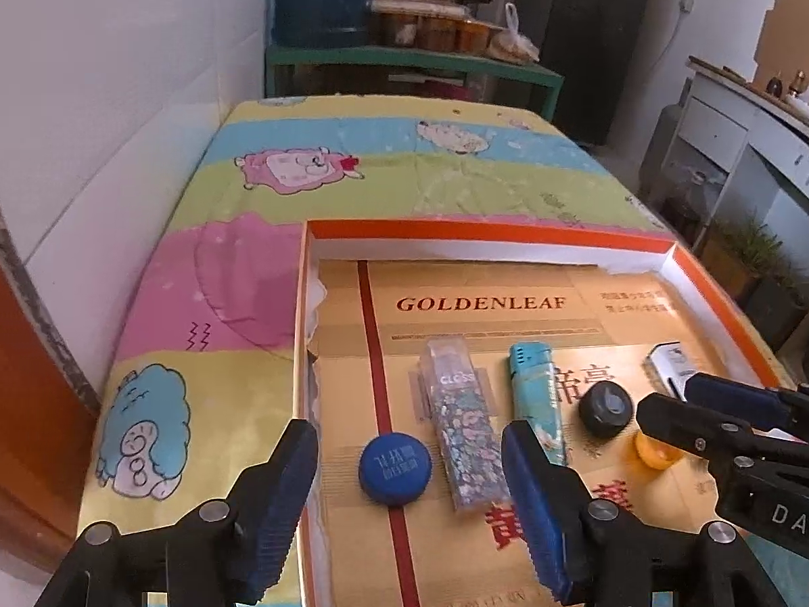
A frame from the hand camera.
- If the round blue cap located at (395, 463) stays put and the black round lid is nudged sideways toward it, is the black round lid nudged left or right?
- left
- If a tool must reach the round blue cap located at (395, 463) from the side facing the black round lid, is that right or left, from the camera's view?
- right
- If the gripper ignored the item closer to the image's top edge, which of the teal lighter or the round blue cap located at (395, 463) would it pick?
- the round blue cap
- Would someone who claims the teal lighter lies right of the image centre be mistaken?
- no
- Which side of the frame should the arm head for if it wants to avoid the teal lighter: right or left?
- left
